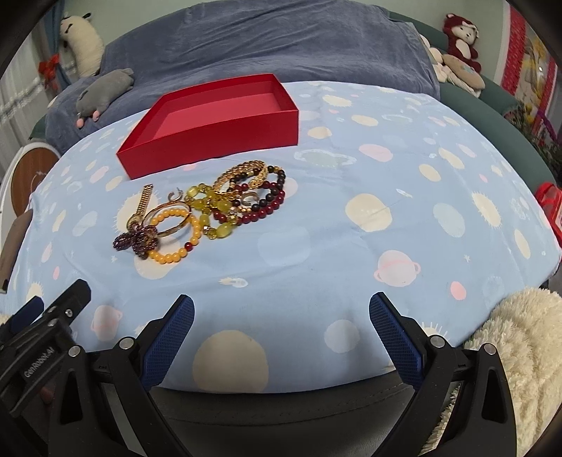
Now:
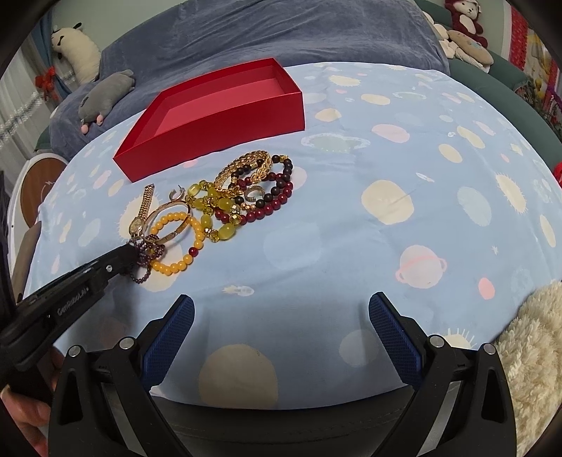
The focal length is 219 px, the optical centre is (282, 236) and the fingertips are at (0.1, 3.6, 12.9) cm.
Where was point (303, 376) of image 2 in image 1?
[292, 360]
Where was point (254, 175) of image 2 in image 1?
[252, 182]
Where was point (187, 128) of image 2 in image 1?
[188, 134]
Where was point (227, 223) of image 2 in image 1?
[225, 223]
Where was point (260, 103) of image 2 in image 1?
[258, 118]
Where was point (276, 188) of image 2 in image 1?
[271, 195]
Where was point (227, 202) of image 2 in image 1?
[225, 204]
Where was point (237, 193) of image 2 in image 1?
[235, 197]
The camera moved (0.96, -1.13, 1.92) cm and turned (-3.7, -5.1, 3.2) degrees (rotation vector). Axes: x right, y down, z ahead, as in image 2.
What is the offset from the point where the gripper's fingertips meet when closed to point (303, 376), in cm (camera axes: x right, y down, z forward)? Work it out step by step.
Match in image 1: (292, 360)
Lens distortion: too large to triangulate
Depth ~ 11.1 cm
Right of the camera ~ 1.3 cm
Down from the camera ~ 8.3 cm
Offset = (right, down, depth) - fingertips = (1.3, 8.3, 11.1) - (0.1, 3.6, 12.9) = (1.2, 4.7, -1.8) cm
Would the fingertips close on that exact spot? no
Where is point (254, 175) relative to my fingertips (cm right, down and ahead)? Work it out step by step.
Match in image 1: (252, 182)
Lens distortion: small
With the camera's turn undone = (252, 182) rotated by (3.7, 5.1, -3.2) degrees = (268, 169)
Shift in x = 268 - 254 = 14 px
Pixels from centre = 268 - 282 = -14 px
Depth = (focal length * move right - pixels from centre * move ahead) / shift = (219 * 0.96 - (-14) * 1.92) / 14 = (210.24 - (-26.88)) / 14 = 237.12 / 14 = 16.9 cm
Right of the camera ~ -2.2 cm
Down from the camera ~ -4.9 cm
Offset = (right, down, depth) - fingertips = (-2.2, -4.9, 16.9) - (0.1, 3.6, 12.9) = (-2.3, -8.5, 4.0) cm
Would the fingertips close on that exact spot? no
